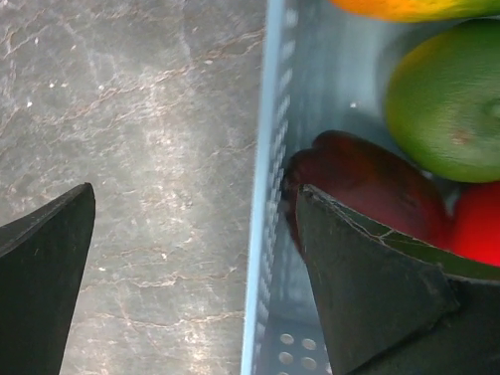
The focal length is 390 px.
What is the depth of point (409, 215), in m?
0.176
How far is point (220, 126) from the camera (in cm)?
25.9
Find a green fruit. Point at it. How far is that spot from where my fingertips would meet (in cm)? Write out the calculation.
Where the fingertips would meet: at (193, 189), depth ≈ 14.9 cm
Green fruit: at (451, 93), depth ≈ 16.5 cm
Ahead = object depth - fingertip depth = 16.5 - 14.9 = 1.6 cm
Right of the fingertips ≈ 11.0 cm
Down from the fingertips ≈ -3.9 cm
Total distance = √(ahead² + right² + down²) = √(1.6² + 11.0² + (-3.9)²) = 11.8 cm
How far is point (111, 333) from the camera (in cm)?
33.9
